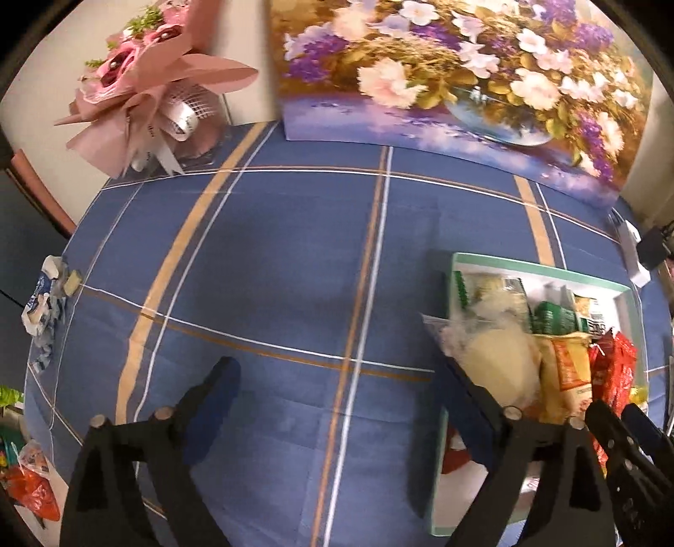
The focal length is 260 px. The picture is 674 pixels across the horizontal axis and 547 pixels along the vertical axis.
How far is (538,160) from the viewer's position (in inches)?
10.18

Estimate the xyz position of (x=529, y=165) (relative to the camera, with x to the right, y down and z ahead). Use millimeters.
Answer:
(288, -183, 272)

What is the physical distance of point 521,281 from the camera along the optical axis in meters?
0.209

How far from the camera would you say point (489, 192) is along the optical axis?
0.277 metres

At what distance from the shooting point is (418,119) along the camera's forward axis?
0.925ft

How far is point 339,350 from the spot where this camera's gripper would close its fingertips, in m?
0.079

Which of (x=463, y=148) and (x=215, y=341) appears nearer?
(x=215, y=341)

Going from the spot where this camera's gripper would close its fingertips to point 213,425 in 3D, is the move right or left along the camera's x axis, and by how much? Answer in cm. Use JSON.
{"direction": "left", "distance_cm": 4.5}

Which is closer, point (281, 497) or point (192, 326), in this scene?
point (281, 497)

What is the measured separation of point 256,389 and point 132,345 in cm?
16.5

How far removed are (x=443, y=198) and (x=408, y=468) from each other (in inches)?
11.04

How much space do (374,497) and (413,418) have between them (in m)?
0.073

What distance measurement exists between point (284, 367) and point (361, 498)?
0.417ft

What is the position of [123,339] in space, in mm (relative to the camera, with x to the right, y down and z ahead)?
(-248, 59, 223)

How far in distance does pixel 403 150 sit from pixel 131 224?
1.423 feet

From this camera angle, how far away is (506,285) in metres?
0.196

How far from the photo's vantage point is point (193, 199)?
0.311 m

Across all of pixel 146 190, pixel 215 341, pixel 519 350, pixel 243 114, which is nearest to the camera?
pixel 519 350

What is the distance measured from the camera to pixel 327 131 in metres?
0.326

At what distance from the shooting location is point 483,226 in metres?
0.253

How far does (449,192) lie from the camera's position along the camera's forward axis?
0.914ft

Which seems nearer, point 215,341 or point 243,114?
point 215,341

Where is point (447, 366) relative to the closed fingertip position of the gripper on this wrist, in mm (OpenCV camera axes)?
(48, -2, -31)

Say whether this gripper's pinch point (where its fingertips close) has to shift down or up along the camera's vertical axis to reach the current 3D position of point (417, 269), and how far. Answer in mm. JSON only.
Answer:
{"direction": "up", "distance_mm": 53}

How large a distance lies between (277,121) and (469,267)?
0.404 metres

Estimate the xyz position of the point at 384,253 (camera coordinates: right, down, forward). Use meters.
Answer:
(0.047, -0.034, 0.245)

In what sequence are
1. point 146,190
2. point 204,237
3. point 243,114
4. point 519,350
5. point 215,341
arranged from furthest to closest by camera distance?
point 243,114, point 146,190, point 204,237, point 215,341, point 519,350
